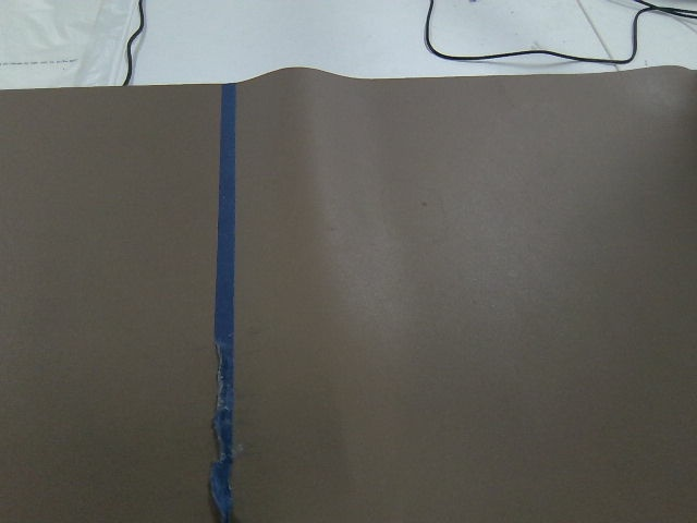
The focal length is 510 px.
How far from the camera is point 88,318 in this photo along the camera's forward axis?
10.43 inches

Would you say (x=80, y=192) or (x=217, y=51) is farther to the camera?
(x=217, y=51)

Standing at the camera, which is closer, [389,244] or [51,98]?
[389,244]

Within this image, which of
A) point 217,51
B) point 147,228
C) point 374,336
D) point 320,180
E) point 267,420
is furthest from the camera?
point 217,51

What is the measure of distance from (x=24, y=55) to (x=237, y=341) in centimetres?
46.4

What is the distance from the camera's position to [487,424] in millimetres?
248

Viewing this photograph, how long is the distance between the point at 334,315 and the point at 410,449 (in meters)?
0.08

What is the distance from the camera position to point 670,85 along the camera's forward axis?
0.39 metres

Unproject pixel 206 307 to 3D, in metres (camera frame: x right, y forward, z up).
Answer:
(-0.076, 0.272, -0.023)

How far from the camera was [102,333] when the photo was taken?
10.28 inches

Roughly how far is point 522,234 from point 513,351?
78 mm

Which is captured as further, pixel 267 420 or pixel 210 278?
pixel 210 278

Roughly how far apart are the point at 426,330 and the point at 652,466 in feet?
0.41

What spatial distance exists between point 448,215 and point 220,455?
18.7 cm

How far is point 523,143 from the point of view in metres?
0.35

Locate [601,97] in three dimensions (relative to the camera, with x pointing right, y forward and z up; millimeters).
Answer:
(189, 378, 125)

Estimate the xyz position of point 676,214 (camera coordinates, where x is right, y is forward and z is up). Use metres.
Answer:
(0.210, 0.324, 0.032)

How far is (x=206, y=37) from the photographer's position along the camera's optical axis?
1.828 ft

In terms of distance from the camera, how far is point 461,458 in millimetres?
238

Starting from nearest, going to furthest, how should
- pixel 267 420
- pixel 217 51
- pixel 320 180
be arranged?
pixel 267 420
pixel 320 180
pixel 217 51

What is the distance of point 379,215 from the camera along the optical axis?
310 millimetres

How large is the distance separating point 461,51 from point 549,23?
131 millimetres

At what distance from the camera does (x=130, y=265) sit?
0.28 m
